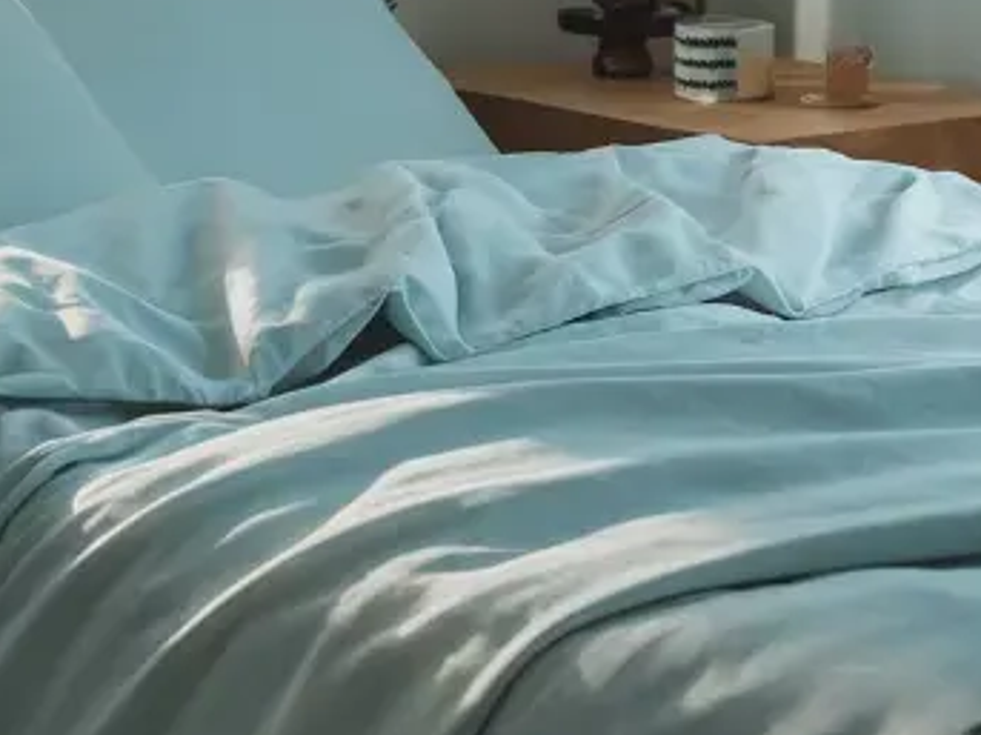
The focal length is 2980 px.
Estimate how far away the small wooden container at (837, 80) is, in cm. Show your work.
Edges: (800, 100), (870, 99)
Physical size ≈ 9.1 cm
Size in the image = sqrt((870 - 800)^2 + (100 - 99)^2) = 70 px
Depth = focal length * physical size / size in the image = 2980 * 9.1 / 70 = 387.4 cm
